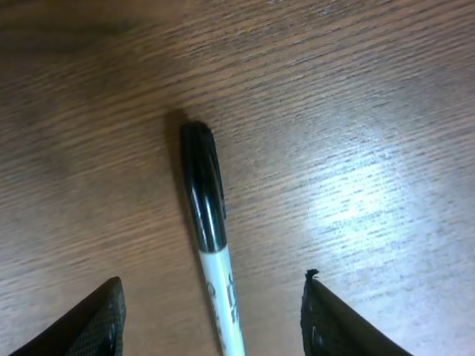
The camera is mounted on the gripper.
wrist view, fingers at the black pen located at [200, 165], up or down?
up
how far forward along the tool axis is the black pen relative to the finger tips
0.036 meters
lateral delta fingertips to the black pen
0.005 meters left
